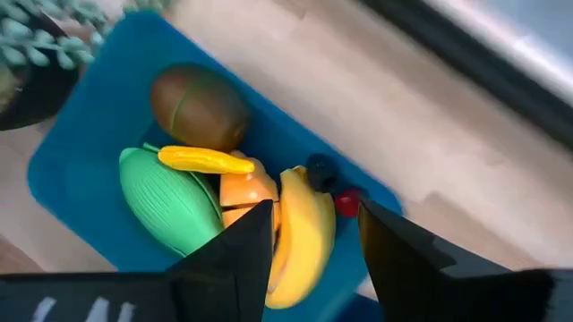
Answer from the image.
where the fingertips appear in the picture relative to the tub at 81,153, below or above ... below
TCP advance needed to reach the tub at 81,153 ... 3 inches
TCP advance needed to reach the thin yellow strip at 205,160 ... 3 inches
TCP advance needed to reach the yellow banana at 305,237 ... 2 inches
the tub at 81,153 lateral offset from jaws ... left by 6 inches
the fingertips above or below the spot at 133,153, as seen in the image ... below
